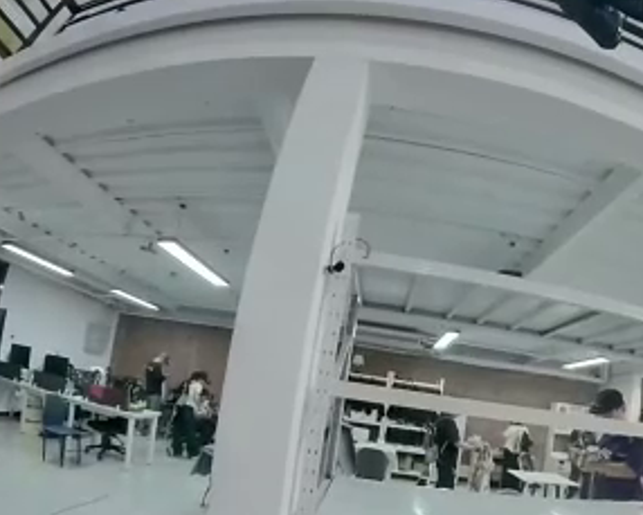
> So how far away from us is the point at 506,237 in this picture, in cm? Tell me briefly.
The estimated depth of the point at 506,237 from the camera is 259.3 centimeters.
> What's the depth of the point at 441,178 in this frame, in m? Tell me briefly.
From the viewpoint of this photo, the point at 441,178 is 2.229 meters away.
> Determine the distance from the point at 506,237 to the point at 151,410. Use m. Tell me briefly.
Measured point to point, the point at 506,237 and the point at 151,410 are 4.951 meters apart.
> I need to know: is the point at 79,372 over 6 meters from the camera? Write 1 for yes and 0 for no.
0
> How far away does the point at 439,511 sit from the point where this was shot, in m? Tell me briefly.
Along the camera's viewing axis, the point at 439,511 is 0.923 meters out.
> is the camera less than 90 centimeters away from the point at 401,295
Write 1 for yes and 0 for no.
0
